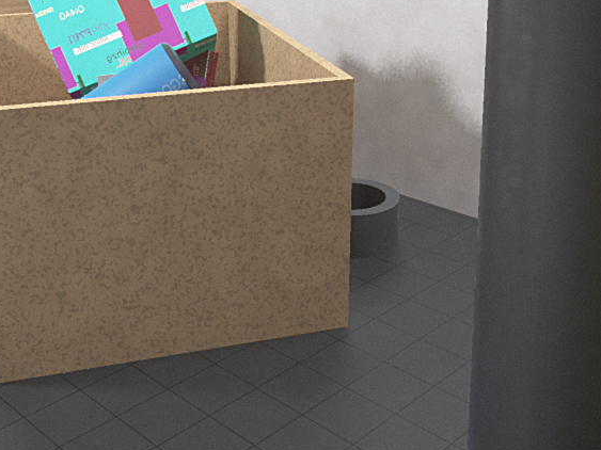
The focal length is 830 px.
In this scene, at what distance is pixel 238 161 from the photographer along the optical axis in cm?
63.7

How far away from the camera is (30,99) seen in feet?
3.12

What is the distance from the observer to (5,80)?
3.066 ft

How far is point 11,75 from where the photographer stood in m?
0.93

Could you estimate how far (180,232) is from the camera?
0.65 metres

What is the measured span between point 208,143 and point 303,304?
0.17 meters

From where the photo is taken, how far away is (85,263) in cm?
63.2

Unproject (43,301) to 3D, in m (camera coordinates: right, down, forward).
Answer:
(-0.198, 0.059, 0.633)

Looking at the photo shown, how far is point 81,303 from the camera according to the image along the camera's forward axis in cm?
64.4

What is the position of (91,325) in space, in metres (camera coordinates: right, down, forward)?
(-0.166, 0.080, 0.654)

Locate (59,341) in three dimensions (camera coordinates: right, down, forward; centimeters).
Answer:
(-19.0, 9.2, 65.1)

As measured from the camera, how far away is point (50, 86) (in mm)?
952

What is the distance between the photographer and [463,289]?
2.594 ft

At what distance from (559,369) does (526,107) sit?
75 mm

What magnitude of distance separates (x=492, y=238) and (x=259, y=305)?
0.46m
